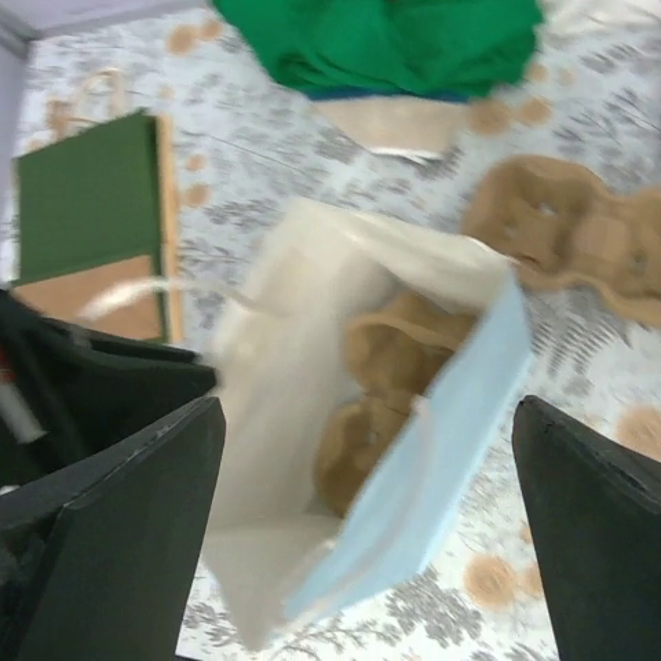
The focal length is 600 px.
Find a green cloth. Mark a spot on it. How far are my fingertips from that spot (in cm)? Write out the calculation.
Where the fingertips would meet: pixel (366, 410), depth ~ 14.9 cm
Green cloth: pixel (413, 47), depth ~ 50.1 cm
Ahead = object depth - fingertip depth = 50.1 - 14.9 = 35.2 cm
Right of the fingertips ~ 3.8 cm
Down from the fingertips ~ -26.3 cm
Total distance = sqrt(ahead**2 + right**2 + down**2) = sqrt(35.2**2 + 3.8**2 + (-26.3)**2) = 44.1 cm
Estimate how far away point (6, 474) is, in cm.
22.1
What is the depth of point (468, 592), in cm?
49.2
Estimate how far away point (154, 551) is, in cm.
10.4
